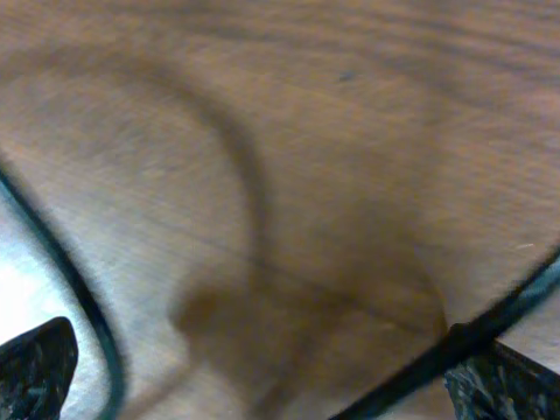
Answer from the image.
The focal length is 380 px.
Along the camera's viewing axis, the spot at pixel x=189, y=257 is 0.117 m out.
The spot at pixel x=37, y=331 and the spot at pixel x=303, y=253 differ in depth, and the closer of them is the spot at pixel x=37, y=331.
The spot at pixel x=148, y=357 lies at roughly 0.116 m from the camera.
